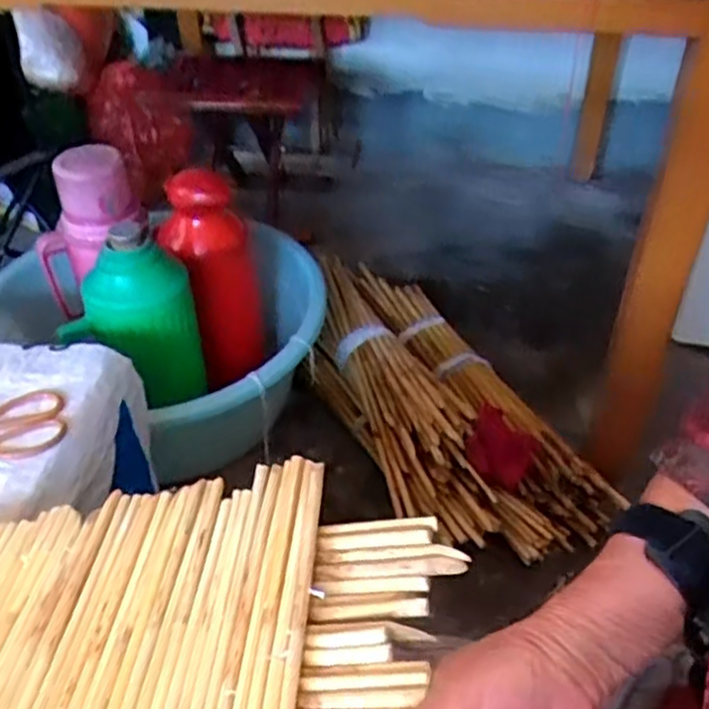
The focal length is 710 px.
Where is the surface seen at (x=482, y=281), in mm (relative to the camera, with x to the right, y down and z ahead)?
(214, -122, 1196)

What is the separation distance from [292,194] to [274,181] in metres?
0.072

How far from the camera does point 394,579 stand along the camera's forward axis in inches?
15.72

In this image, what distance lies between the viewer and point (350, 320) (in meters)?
1.072

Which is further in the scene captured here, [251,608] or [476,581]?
[476,581]

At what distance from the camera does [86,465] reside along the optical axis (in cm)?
63.9

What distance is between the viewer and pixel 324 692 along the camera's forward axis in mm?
354

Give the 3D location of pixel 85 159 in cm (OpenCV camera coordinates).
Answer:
(-33.0, -24.0, 87.7)

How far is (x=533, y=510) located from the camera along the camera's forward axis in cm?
84.8

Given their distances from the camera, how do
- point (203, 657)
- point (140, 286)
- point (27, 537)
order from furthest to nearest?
point (140, 286), point (27, 537), point (203, 657)

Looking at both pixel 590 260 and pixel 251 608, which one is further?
pixel 590 260

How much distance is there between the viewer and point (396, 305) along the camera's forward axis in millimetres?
1129

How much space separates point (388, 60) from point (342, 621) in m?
1.234

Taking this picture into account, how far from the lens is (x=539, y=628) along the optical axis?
0.340m

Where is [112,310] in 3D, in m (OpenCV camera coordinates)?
(-0.272, -0.050, 0.802)

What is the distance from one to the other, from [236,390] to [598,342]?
1.820ft

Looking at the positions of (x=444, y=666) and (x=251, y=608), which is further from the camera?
(x=251, y=608)

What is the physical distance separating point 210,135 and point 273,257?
0.507 meters

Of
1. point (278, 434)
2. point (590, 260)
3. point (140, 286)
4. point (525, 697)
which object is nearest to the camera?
point (525, 697)

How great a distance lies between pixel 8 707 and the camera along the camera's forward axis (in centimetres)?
38.4

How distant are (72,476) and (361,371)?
44.6 cm

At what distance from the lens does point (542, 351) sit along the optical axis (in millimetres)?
1078
